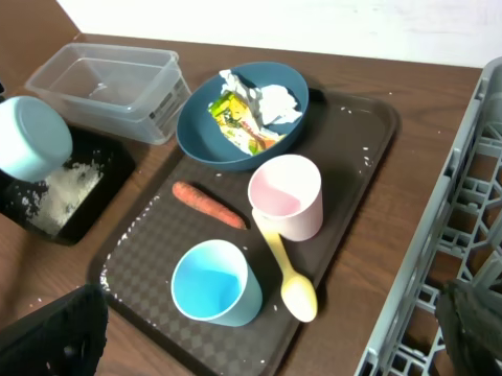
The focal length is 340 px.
Operator: When the light blue cup is moved to the brown tray @ column 350, row 121, is the motion up or down in the image?
Robot: up
Operator: Going by the image alone, is the brown tray @ column 350, row 121 on the right or the left of the light blue cup?
Robot: right
Operator: Suppose the gripper extends 10 centimeters forward. Do the fingertips end up beyond the point level with the light blue cup?
Robot: no
